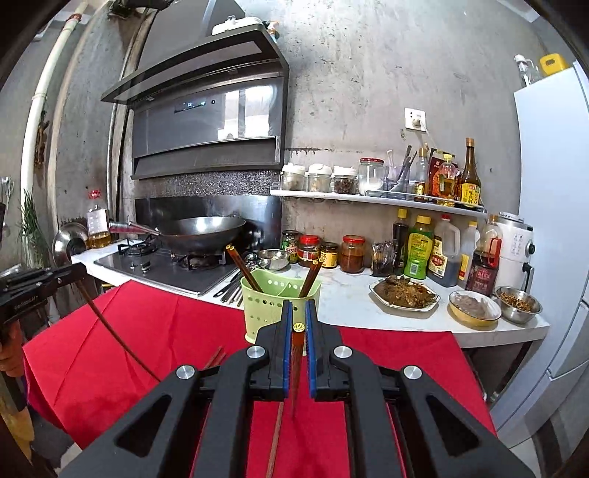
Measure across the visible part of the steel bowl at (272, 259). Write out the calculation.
Real size ≈ 11.0 cm
Opposite edges: (258, 259), (288, 259)
Size in the image = 288 - 258 = 30 px
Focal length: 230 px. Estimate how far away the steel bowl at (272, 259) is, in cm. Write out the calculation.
Depth = focal length × real size / size in the image = 230 × 11.0 / 30 = 84.3 cm
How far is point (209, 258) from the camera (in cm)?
79.9
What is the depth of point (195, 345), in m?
0.41
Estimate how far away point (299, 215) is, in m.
0.91
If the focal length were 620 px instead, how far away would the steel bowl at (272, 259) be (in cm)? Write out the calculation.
Depth = focal length × real size / size in the image = 620 × 11.0 / 30 = 227.3 cm
